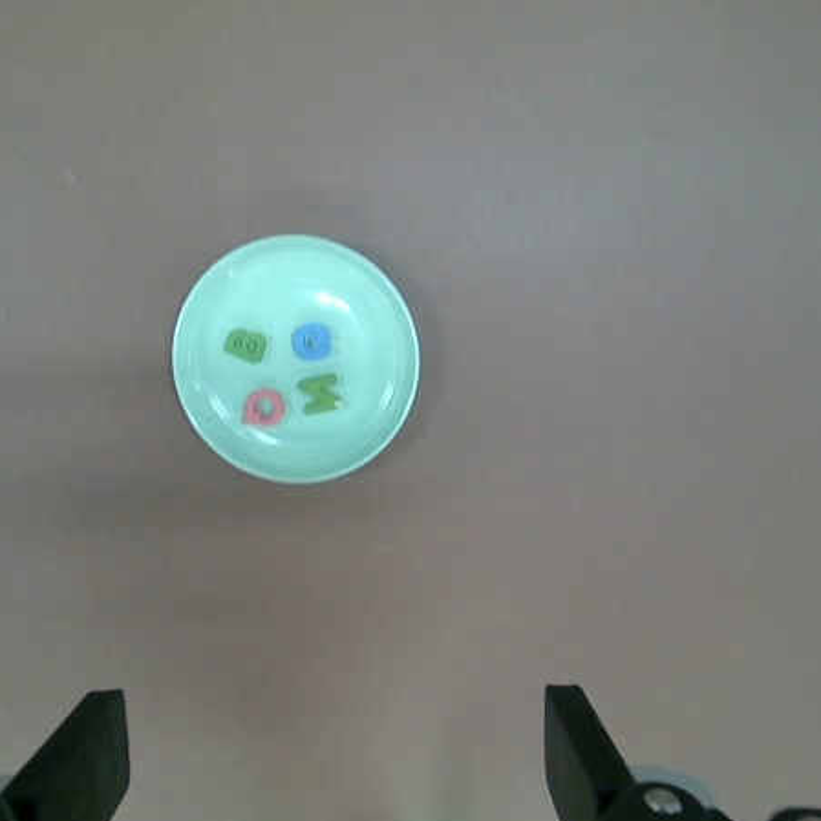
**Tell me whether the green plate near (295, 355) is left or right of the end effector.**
left

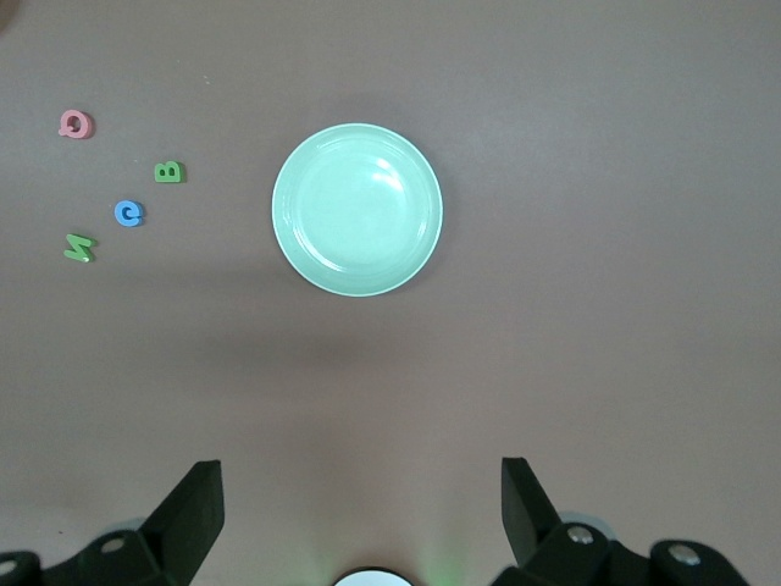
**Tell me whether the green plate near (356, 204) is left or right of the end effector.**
left

